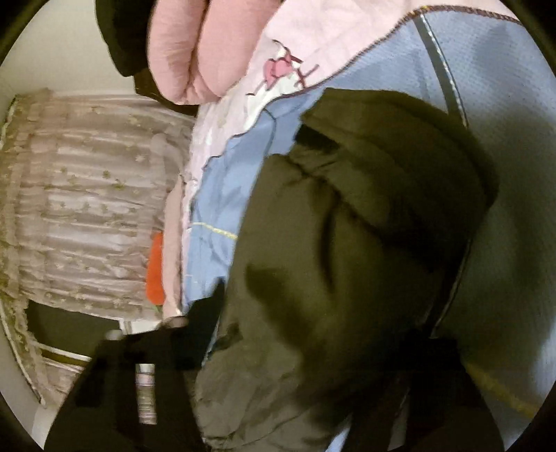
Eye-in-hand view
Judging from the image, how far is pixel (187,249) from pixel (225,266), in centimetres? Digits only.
56.1
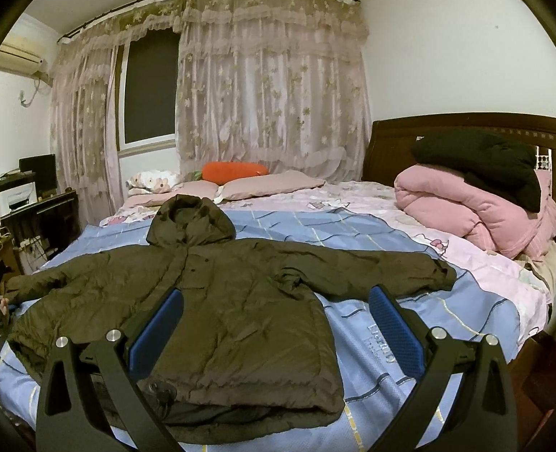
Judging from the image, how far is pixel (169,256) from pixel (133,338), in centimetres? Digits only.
51.9
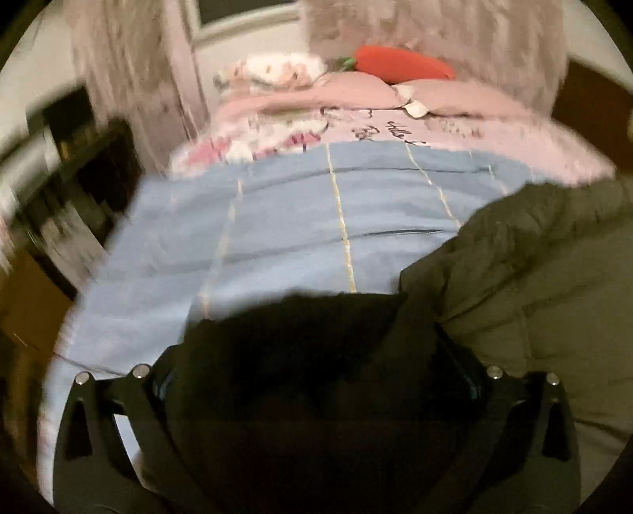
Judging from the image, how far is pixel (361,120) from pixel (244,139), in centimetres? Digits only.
32.0
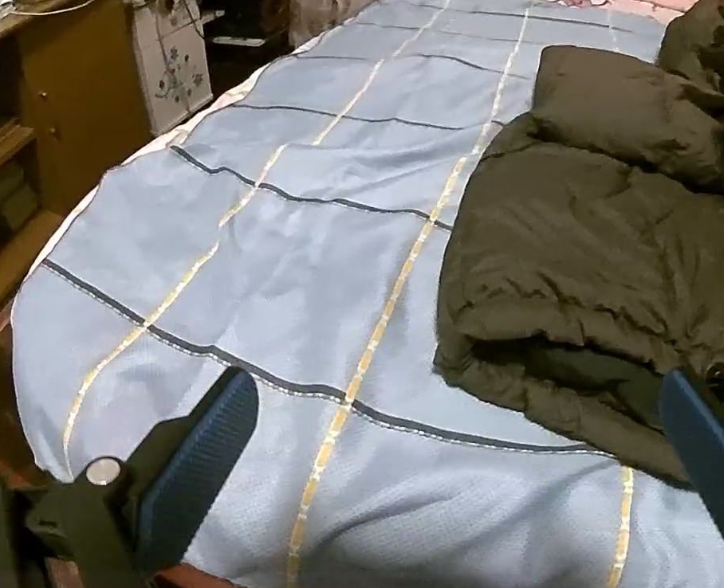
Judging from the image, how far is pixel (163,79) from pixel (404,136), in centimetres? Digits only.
117.3
